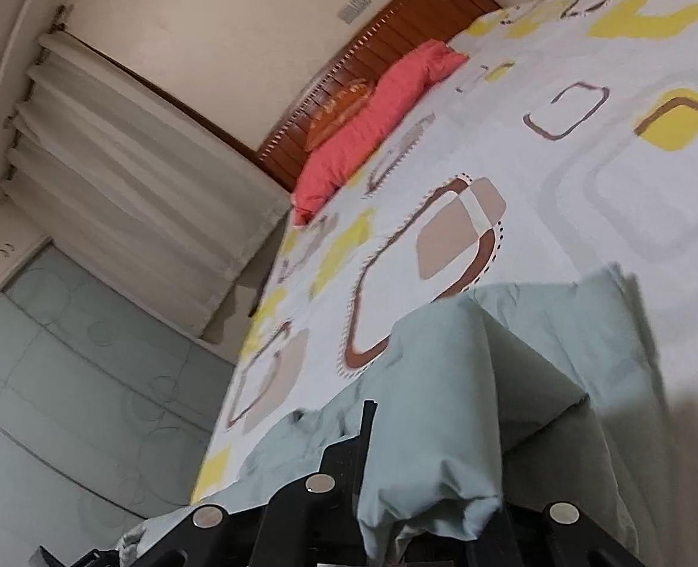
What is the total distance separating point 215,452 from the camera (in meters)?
0.723

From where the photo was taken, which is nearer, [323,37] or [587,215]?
[587,215]

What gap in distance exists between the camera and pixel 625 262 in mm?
195

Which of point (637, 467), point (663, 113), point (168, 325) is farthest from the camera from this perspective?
point (168, 325)

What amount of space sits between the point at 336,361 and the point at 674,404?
0.406m

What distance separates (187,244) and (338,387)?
1775 mm

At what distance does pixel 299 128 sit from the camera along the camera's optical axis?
1688 millimetres

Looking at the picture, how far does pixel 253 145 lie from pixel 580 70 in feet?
5.522

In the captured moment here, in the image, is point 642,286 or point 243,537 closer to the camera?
point 243,537

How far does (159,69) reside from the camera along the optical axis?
1.528 metres

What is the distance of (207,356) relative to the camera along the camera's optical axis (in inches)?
100.13

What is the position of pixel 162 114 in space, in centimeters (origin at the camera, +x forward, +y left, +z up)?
(154.6, 96.3, 87.5)

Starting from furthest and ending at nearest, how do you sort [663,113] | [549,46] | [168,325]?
[168,325] → [549,46] → [663,113]

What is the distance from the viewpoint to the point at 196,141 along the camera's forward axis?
5.369 feet

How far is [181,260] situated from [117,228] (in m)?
0.508

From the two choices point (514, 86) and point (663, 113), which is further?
point (514, 86)

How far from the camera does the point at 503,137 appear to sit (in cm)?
45.2

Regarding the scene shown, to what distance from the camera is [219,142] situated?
165.6 centimetres

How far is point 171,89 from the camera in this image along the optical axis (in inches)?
62.82

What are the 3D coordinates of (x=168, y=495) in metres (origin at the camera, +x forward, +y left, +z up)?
(1.654, 1.086, -1.175)

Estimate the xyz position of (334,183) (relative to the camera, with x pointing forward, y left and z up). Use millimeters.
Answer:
(1300, 57, 365)

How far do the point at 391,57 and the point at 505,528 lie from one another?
1762mm

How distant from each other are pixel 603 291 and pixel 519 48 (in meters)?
0.765
